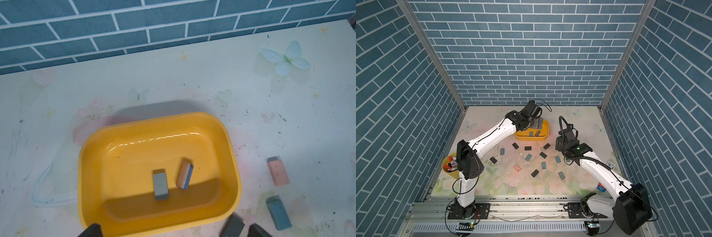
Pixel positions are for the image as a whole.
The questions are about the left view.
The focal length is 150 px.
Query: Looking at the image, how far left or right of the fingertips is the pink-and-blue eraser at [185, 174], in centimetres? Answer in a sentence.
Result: The TCP must translate sideways to align with the pink-and-blue eraser at [185, 174], by 1.6 centimetres right.
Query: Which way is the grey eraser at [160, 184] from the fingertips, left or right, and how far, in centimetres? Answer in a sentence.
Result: I need to move sideways to line up with the grey eraser at [160, 184], and the move is 2.9 centimetres left.
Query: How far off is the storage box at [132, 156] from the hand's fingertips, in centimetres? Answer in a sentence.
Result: The gap from the gripper tips to the storage box at [132, 156] is around 22.2 centimetres.
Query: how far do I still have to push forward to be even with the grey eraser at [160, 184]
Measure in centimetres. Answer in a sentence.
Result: Looking down the gripper's axis, the fingertips are behind the grey eraser at [160, 184] by 14.7 centimetres.
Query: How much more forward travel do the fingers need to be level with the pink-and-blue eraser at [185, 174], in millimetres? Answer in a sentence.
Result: To be level with the pink-and-blue eraser at [185, 174], the gripper must still advance 156 millimetres.
